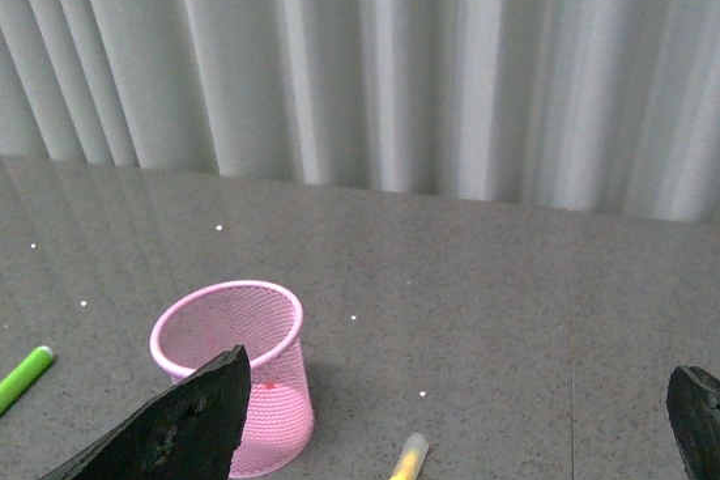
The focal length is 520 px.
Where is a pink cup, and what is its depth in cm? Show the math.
Position in the image: (256, 314)
Opposite edges: (201, 291), (303, 448)
Size in pixels = sqrt((303 - 201)^2 + (448 - 291)^2) = 187 px
Real size: about 12.4 cm
Distance = focal length * real size / size in pixels = 520 * 12.4 / 187 = 34.5 cm
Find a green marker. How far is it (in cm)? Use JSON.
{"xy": [13, 386], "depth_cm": 38.7}
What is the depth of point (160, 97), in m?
0.723
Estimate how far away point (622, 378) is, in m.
0.408
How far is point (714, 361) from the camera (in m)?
0.425
